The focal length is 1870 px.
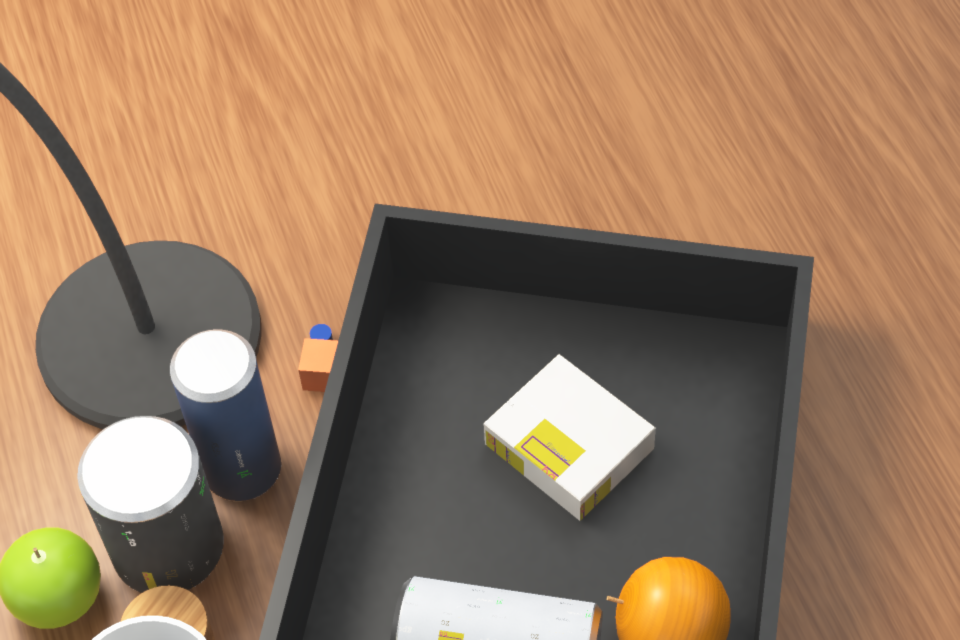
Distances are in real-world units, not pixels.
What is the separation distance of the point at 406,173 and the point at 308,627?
0.37 m

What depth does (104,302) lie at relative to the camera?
4.327ft

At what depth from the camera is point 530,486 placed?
1.24 metres

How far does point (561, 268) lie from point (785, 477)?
233 mm

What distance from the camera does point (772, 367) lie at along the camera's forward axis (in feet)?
4.22

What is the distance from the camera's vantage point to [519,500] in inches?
48.65

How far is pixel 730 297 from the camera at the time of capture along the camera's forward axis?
128.7cm

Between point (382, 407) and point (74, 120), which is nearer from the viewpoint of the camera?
point (382, 407)

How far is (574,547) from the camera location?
3.986ft

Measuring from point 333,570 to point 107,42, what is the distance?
0.51m

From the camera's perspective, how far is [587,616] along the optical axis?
1118 mm

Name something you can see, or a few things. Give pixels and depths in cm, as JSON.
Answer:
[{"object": "block", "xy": [316, 363], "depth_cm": 127.4}]

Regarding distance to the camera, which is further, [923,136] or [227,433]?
[923,136]

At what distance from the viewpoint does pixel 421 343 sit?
4.291 feet

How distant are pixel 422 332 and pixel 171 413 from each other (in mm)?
183

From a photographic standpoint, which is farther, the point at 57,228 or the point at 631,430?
the point at 57,228

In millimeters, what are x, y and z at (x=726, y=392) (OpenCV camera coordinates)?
(168, 49, 1276)

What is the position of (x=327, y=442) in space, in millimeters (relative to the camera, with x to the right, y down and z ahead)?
(-96, 77, 1183)
